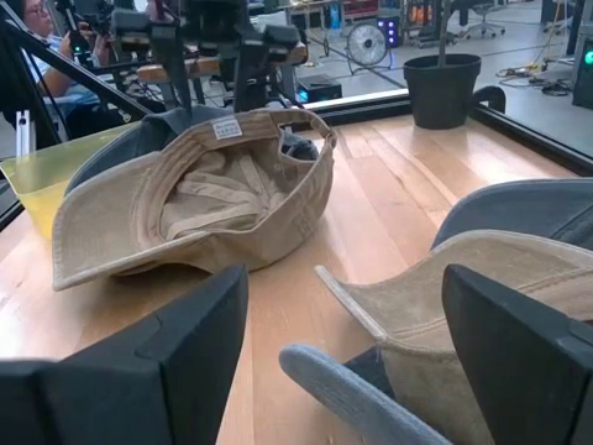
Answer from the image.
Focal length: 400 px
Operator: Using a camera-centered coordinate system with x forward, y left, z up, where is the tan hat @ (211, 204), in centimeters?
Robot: (40.4, 9.8, 1.5)
